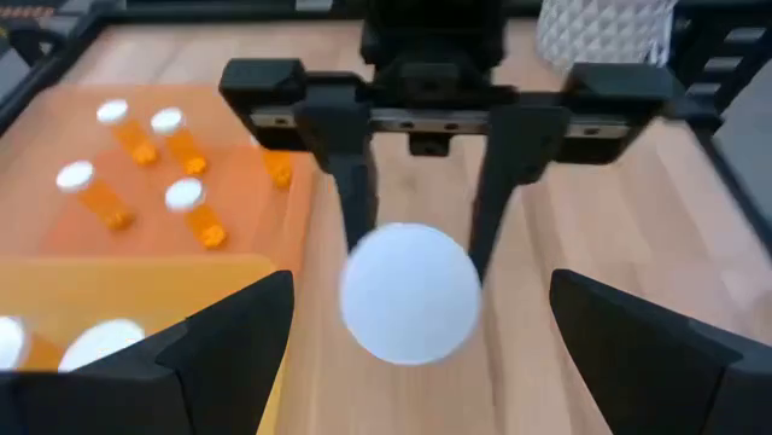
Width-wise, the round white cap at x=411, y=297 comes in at 4.4cm.
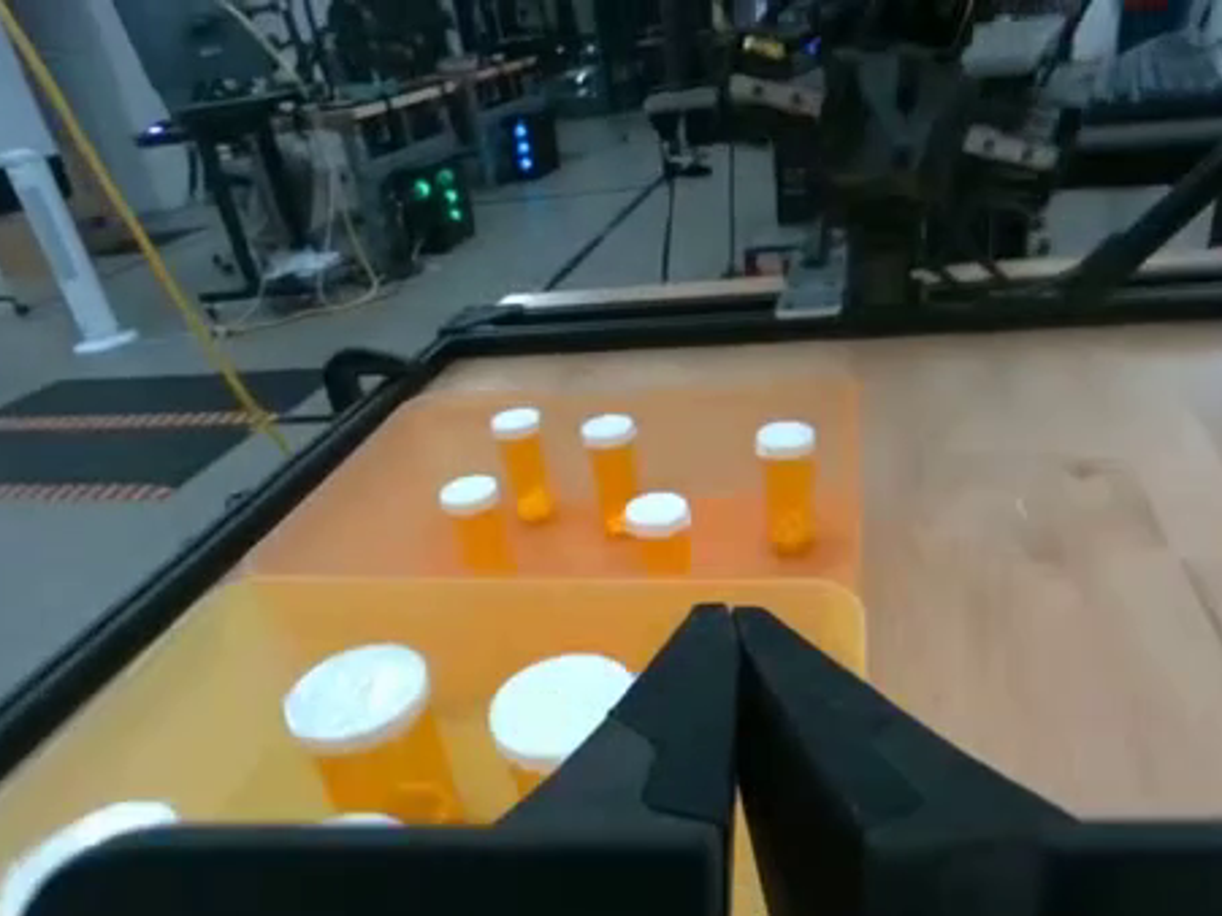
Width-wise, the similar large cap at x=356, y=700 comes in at 4.4cm.
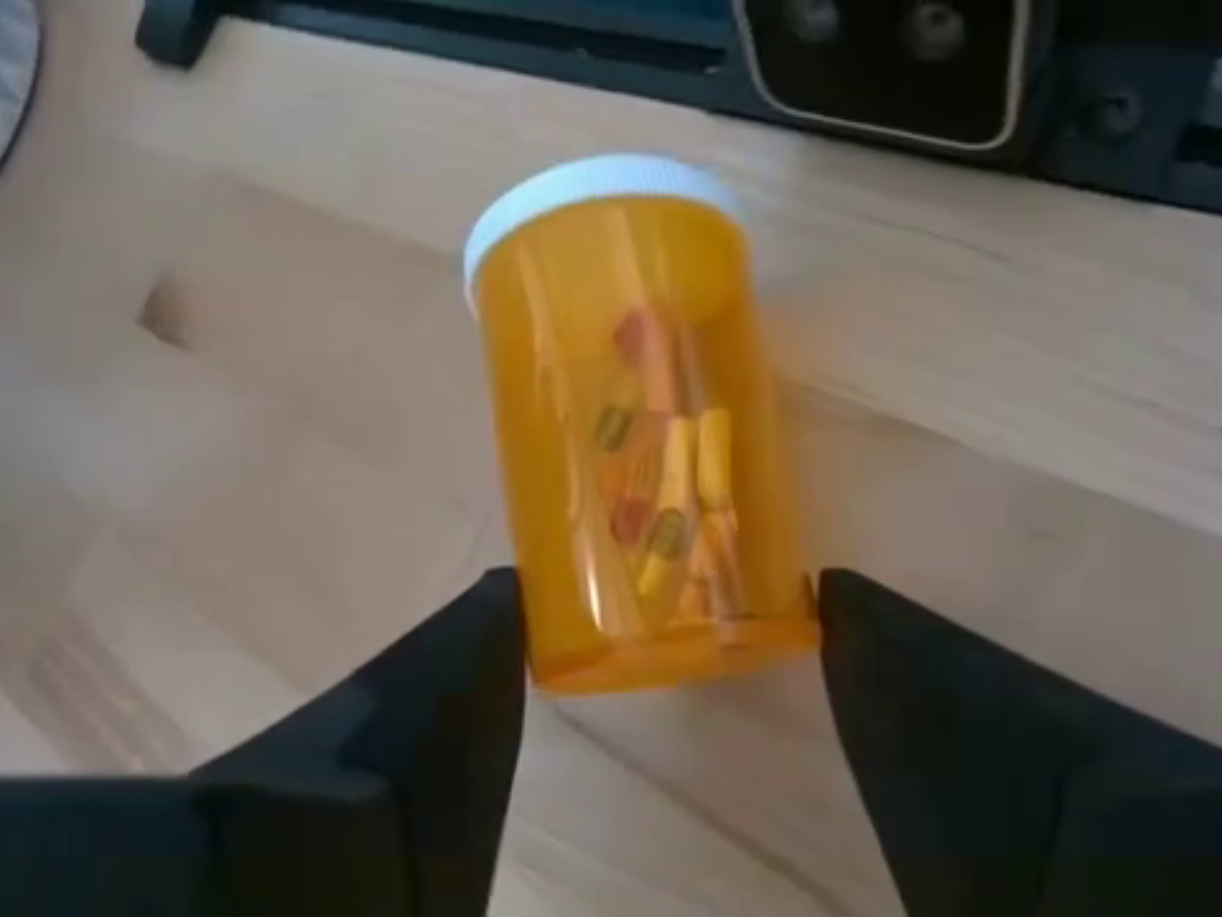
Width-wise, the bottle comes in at 3.7cm.
